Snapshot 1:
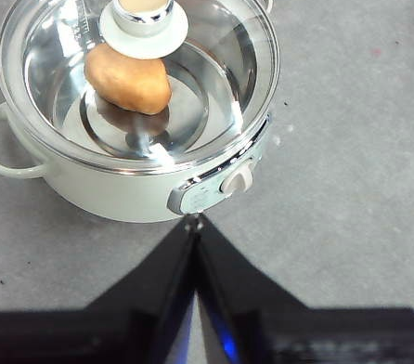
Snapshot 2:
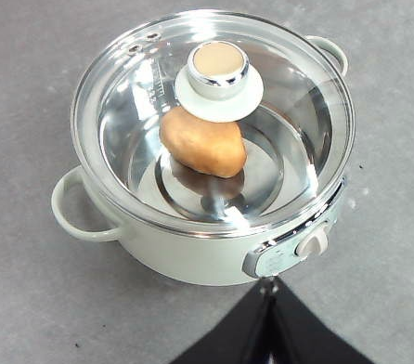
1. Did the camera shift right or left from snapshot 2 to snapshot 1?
right
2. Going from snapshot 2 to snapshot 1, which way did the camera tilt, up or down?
down
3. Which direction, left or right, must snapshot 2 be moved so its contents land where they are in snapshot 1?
left
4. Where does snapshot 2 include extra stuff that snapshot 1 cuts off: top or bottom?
top
